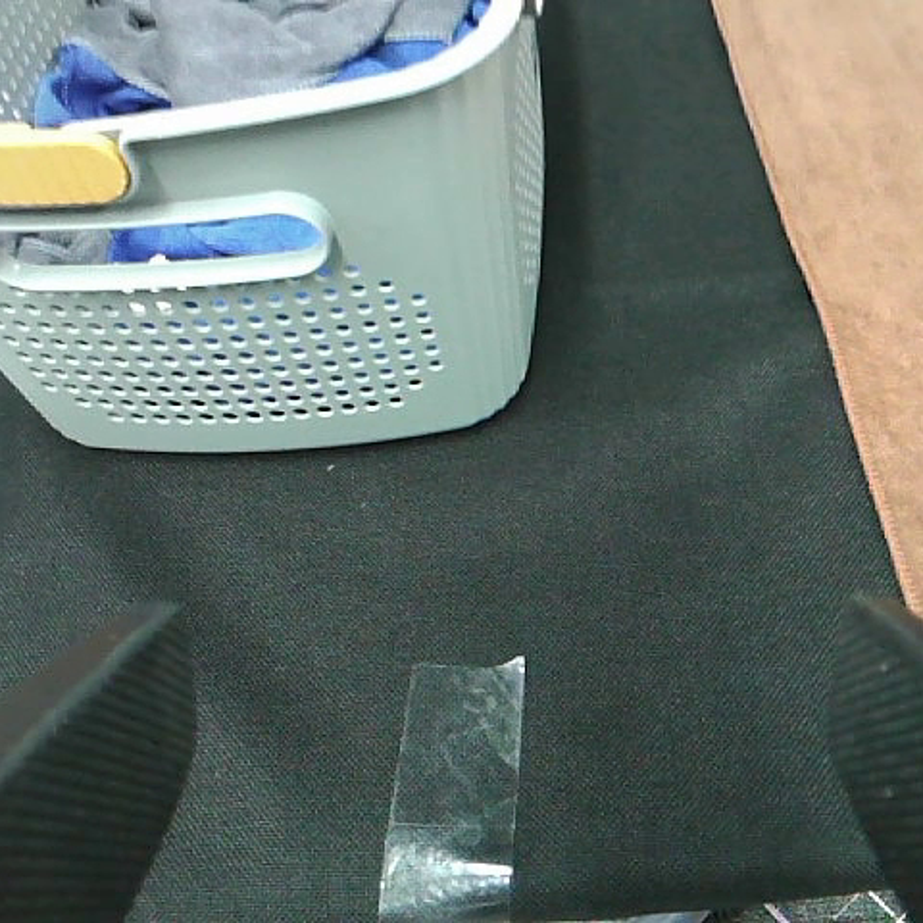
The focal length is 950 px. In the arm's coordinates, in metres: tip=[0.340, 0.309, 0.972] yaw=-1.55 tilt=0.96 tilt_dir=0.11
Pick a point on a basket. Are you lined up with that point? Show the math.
Basket: pixel (283, 327)
Where the gripper would land, going straight down: (585, 916)
Error right in the image ~ -0.102 m
Error up in the image ~ 0.187 m
Image right, in the arm's axes = (cos(yaw), sin(yaw)) = (cos(-1.55), sin(-1.55)) = (0.021, -1.000)
Image up, in the arm's axes = (-sin(yaw), cos(yaw)) = (1.000, 0.021)
Move = error right * image right + error up * image up = -0.102 * (0.021, -1.000) + 0.187 * (1.000, 0.021) = (0.185, 0.106) m
Goal = tip + move = (0.340, 0.309) + (0.185, 0.106) = (0.525, 0.415) m
Distance to move = sqrt(0.185**2 + 0.106**2) = 0.213 m
Lined up (within 0.02 m)? 0.213 >= 0.02, so no
